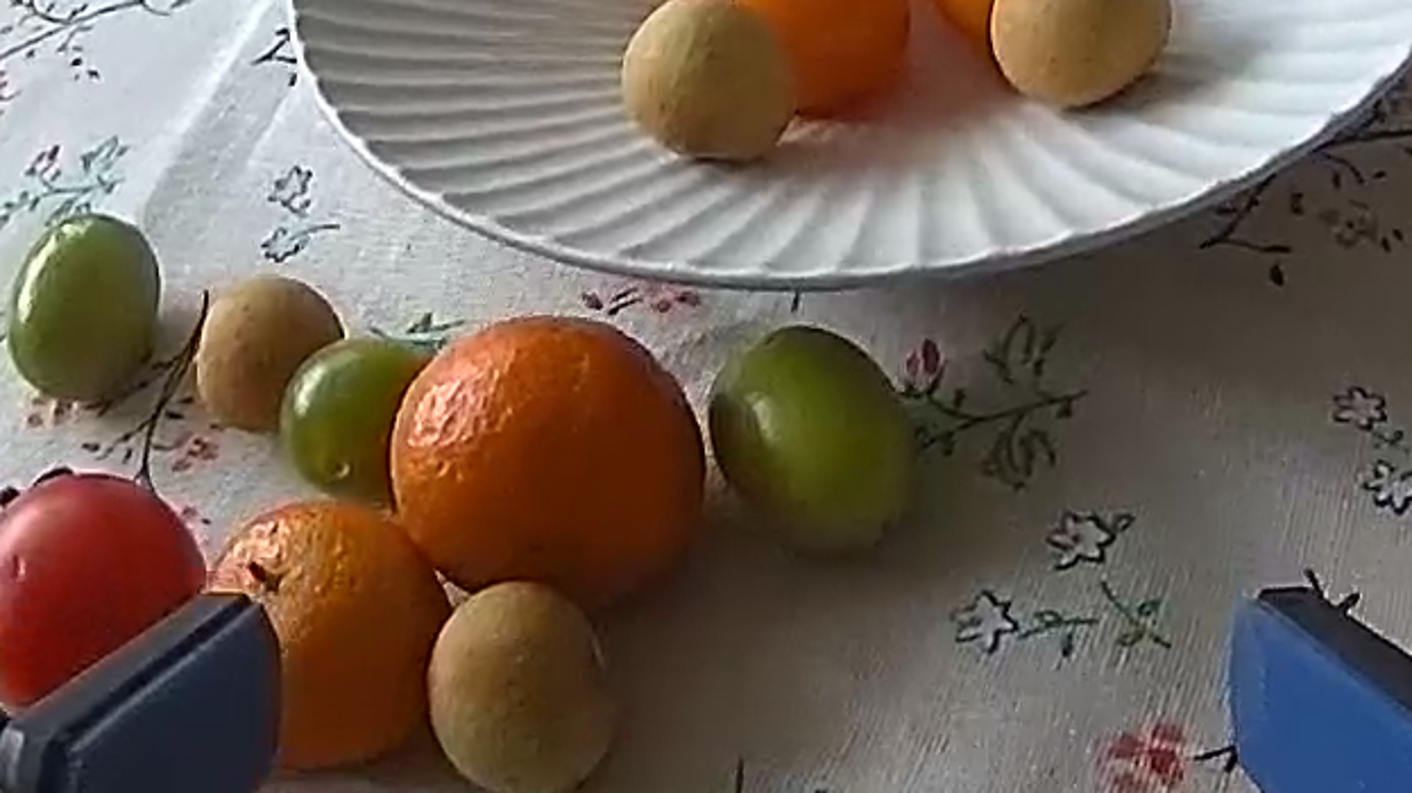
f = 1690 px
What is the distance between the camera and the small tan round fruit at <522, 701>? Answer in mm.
Estimated at 201 mm.

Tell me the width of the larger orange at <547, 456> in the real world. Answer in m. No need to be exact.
About 0.04 m, judging by the image.

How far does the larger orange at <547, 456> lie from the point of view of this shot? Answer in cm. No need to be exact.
Looks like 21 cm.

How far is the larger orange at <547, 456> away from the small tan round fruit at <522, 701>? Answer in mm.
Somewhere around 31 mm.

